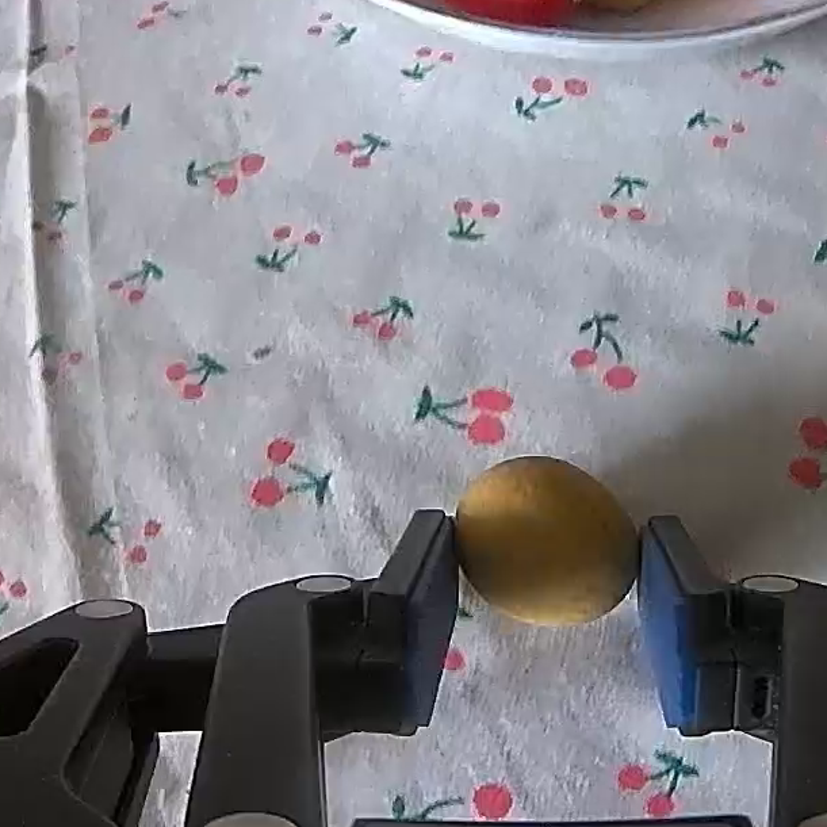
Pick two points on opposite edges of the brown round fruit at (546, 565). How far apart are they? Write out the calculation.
Actual size ≈ 2.5 cm
Edges: (546, 458), (546, 624)
Size in pixels = 624 − 458 = 166 px
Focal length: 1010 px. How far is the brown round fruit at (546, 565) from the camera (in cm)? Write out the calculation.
Depth = focal length × actual size / size in pixels = 1010 × 2.5 / 166 = 15.2 cm
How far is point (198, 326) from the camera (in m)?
0.204
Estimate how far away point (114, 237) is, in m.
0.218
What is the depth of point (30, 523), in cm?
17.5
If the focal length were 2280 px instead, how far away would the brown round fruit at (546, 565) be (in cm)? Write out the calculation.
Depth = focal length × actual size / size in pixels = 2280 × 2.5 / 166 = 34.3 cm
